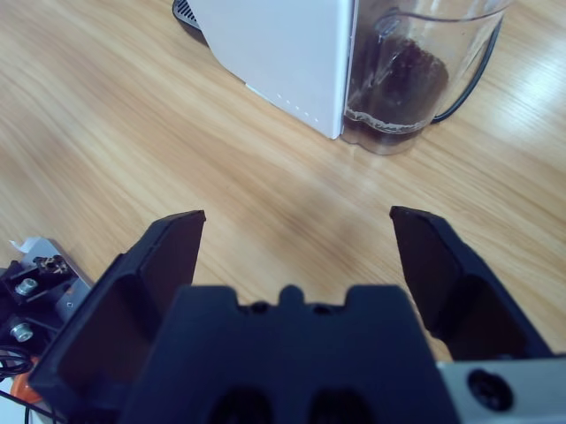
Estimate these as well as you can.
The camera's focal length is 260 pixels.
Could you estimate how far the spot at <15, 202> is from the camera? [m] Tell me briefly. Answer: Its depth is about 0.301 metres.
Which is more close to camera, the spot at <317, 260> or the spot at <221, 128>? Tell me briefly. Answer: The spot at <317, 260> is in front.
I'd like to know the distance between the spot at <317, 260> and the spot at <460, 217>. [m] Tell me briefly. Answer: Looks like 0.135 metres.
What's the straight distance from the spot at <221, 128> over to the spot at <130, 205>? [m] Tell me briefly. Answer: Best guess: 0.129 metres.
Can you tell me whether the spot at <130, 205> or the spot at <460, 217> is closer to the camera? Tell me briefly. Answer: The spot at <460, 217> is nearer the lens.
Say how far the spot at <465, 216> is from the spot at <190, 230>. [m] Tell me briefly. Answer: About 0.239 metres, straight-line.
